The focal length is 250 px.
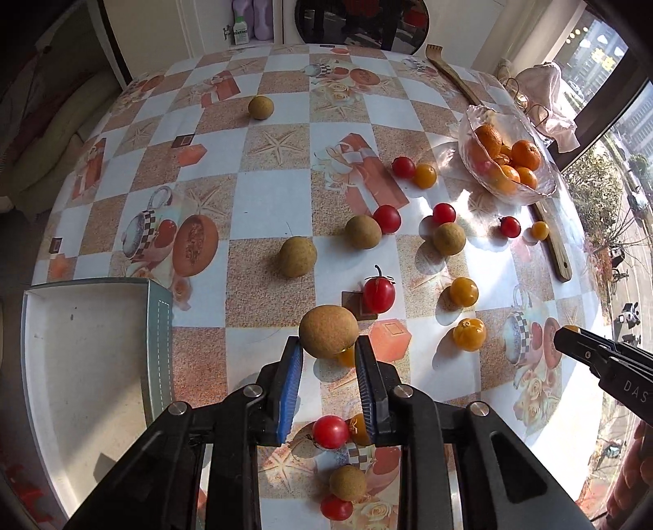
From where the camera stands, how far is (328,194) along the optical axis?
7.75 inches

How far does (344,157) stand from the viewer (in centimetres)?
20.9

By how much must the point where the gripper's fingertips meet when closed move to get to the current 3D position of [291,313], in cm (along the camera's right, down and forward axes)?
(-2.5, -1.1, 3.8)

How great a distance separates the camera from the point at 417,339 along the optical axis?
169 mm

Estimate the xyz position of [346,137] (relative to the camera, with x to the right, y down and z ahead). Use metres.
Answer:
(0.017, -0.137, 0.217)

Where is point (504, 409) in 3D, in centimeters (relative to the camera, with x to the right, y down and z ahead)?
(15.0, 11.2, 15.5)

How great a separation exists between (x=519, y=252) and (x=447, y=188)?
9.9 cm

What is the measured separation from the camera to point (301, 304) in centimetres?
17.1

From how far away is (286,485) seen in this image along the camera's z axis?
13.2 cm

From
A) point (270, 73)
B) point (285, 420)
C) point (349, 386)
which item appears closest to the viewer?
point (285, 420)

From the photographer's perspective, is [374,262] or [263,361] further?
[374,262]

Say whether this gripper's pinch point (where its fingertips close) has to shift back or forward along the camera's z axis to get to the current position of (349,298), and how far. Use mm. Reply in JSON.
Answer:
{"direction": "forward", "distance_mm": 44}

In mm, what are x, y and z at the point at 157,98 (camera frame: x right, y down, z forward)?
(-254, -267, 234)

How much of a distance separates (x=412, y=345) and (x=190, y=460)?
0.507ft

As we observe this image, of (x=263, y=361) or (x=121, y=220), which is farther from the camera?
(x=121, y=220)

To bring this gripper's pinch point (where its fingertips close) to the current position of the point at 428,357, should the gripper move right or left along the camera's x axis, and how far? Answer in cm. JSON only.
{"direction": "right", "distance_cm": 7.2}

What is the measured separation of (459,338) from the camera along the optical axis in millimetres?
159

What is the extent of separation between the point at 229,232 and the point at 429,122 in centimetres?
25.0

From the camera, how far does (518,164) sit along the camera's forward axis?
201 millimetres

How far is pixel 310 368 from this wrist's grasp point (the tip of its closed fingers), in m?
0.04

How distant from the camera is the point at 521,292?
187 millimetres

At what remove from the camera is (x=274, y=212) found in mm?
189

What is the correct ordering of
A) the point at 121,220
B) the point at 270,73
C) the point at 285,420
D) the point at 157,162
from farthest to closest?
the point at 270,73 > the point at 157,162 > the point at 121,220 > the point at 285,420

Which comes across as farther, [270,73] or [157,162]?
[270,73]

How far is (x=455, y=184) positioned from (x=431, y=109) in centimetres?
13.0

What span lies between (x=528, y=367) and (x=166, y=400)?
0.29 m

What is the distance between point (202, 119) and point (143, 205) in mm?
122
